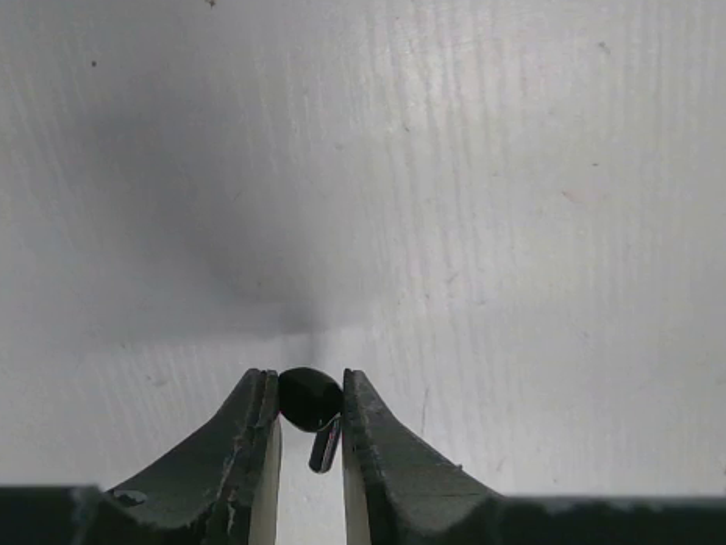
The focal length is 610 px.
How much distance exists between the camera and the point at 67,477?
0.563 feet

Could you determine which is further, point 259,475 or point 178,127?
point 178,127

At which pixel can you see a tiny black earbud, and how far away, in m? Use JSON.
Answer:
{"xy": [308, 402], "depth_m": 0.146}

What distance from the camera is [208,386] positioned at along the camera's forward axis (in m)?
0.167

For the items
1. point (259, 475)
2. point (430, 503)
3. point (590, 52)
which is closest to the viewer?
point (430, 503)

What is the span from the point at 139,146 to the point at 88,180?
0.015 metres

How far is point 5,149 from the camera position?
0.445 feet

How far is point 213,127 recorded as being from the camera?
0.141 m

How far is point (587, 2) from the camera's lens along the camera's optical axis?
0.471ft

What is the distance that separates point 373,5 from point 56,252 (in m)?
0.095

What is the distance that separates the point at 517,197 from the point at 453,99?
3.0cm

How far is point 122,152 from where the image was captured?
0.460 feet

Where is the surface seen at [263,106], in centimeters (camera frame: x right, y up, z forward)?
(-2.3, 3.8, 14.1)

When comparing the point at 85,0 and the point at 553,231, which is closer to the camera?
the point at 85,0

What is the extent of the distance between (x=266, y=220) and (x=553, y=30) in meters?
0.079

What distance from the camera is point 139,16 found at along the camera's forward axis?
130 mm

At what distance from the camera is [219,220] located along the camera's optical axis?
0.150 metres

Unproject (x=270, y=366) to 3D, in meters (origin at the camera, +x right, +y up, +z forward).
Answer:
(-0.026, -0.026, 0.167)
